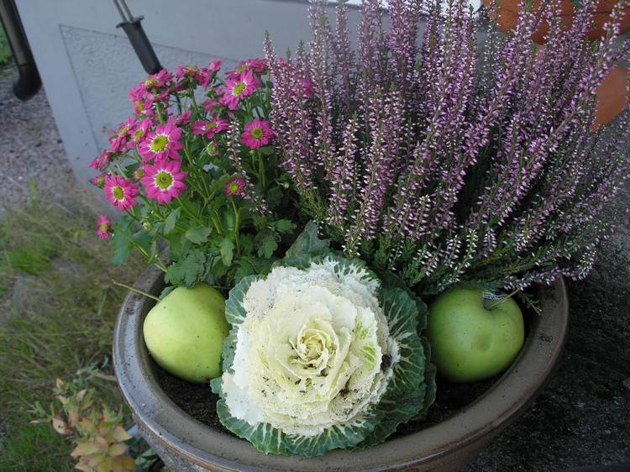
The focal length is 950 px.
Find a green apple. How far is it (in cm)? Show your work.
Location: (188, 333)
Endpoints: (185, 380), (191, 288)
Apparent size = sqrt((191 - 185)^2 + (380 - 288)^2) = 92 px
Physical size: about 7.8 cm
Depth = focal length * physical size / apparent size = 950 * 7.8 / 92 = 80.5 cm
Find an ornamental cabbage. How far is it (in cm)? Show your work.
Location: (322, 356)
Endpoints: (212, 381), (424, 326)
Apparent size = sqrt((424 - 212)^2 + (381 - 326)^2) = 219 px
Physical size: about 16.5 cm
Depth = focal length * physical size / apparent size = 950 * 16.5 / 219 = 71.6 cm
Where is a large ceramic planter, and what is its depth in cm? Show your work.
Location: (392, 453)
Endpoints: (130, 406), (537, 393)
Apparent size = sqrt((537 - 130)^2 + (406 - 393)^2) = 407 px
Physical size: about 30.9 cm
Depth = focal length * physical size / apparent size = 950 * 30.9 / 407 = 72.1 cm
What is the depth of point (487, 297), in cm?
78.3
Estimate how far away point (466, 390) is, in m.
0.786
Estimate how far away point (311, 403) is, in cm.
70.1
